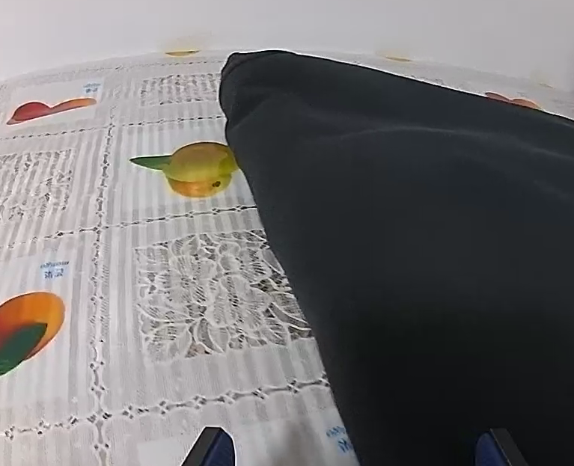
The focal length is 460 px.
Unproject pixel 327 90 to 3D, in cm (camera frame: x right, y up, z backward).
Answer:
(2.3, 9.0, -28.1)

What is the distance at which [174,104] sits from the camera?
0.370 m

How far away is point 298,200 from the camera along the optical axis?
0.659ft

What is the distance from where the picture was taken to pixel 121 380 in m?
0.175

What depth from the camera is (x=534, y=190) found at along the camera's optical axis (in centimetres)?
20.4

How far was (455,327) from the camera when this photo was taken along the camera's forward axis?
5.77 inches

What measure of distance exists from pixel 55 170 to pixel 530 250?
28.9 cm

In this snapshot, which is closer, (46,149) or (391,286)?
(391,286)

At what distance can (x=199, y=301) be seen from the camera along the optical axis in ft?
0.692

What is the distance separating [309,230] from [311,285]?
0.084ft

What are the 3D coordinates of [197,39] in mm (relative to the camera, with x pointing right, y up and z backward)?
(-100, 210, -462)

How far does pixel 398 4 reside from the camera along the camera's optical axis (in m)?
0.485

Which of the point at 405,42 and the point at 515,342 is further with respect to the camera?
the point at 405,42

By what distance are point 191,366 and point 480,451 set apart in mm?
123

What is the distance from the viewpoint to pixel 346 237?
0.177 m

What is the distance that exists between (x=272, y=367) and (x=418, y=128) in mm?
143

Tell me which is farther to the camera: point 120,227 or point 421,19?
point 421,19

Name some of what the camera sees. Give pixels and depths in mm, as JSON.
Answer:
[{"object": "dark navy folded cloth", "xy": [513, 285], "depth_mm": 160}]
